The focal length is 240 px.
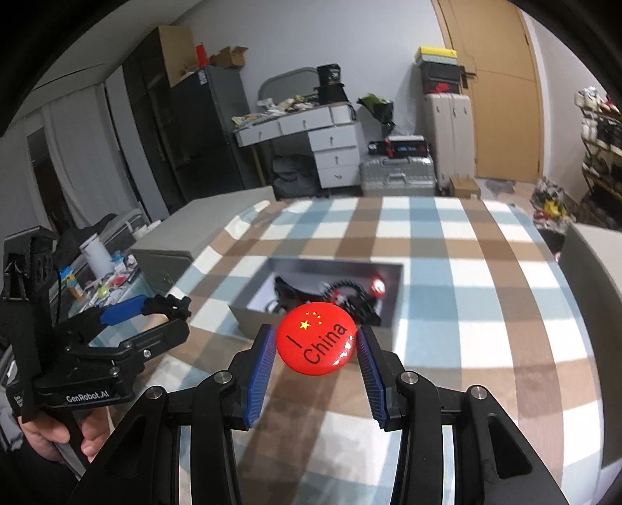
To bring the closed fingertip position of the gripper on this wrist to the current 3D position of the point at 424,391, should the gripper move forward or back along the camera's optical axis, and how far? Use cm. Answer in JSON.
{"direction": "back", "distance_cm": 6.4}

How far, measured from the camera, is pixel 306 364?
0.109 metres

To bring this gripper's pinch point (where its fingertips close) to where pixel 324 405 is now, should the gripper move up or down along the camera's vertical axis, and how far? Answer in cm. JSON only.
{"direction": "down", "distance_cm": 9.7}

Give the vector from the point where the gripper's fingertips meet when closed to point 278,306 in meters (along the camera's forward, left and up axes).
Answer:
(0.168, 0.050, -0.011)

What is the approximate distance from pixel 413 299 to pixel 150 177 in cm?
309.4

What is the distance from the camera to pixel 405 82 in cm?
141.4

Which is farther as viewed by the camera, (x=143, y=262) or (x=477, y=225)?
(x=143, y=262)

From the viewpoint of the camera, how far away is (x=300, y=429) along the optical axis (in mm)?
190

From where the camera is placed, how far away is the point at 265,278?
323 millimetres

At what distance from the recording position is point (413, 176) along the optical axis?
128.6cm

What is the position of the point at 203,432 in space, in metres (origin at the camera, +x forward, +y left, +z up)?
(0.048, 0.031, -0.044)

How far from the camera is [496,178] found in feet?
5.369

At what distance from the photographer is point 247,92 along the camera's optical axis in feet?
5.893

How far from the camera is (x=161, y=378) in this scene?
26.0 cm

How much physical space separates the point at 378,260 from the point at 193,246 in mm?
381

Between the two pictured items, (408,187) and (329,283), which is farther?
(408,187)

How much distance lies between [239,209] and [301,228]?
7.73 inches

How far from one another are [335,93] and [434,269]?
1.611 m

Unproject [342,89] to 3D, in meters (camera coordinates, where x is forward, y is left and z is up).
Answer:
(1.348, -0.177, 1.284)

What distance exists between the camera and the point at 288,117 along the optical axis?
1.481 meters

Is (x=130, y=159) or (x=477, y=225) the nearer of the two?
(x=477, y=225)

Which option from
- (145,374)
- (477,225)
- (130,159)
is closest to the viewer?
(145,374)

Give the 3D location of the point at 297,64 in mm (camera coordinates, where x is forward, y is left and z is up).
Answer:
(1527, 175, 1804)

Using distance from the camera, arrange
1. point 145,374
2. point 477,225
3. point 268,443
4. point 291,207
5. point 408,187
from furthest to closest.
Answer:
1. point 408,187
2. point 291,207
3. point 477,225
4. point 145,374
5. point 268,443

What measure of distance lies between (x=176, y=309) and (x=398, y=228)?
1.307 ft

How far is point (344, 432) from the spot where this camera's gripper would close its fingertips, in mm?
126

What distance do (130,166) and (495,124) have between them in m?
3.984
